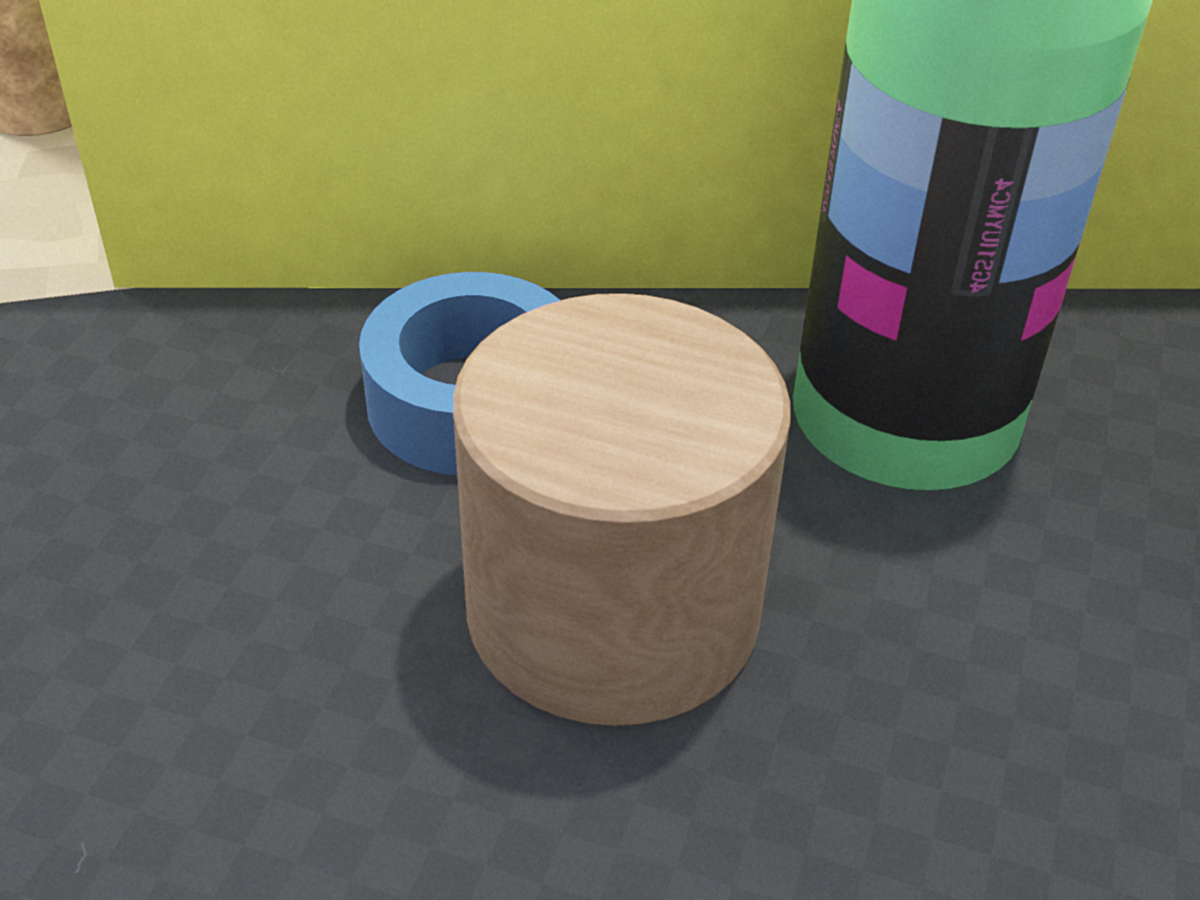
> How much deeper does the spot at pixel (787, 588) sit in the image than the cylinder at (617, 503)?
Roughly 2.6 in
> How much deeper does the spot at pixel (25, 70) sit in the image than the spot at pixel (635, 752)?
Roughly 5.2 in
> What is the distance between the camera and the spot at pixel (910, 13)?
Roughly 10.2 in
> how far the cylinder at (617, 503) from the spot at pixel (25, 70)
Roughly 10.2 in
> Find the depth of the spot at pixel (914, 199).
Roughly 11.0 in
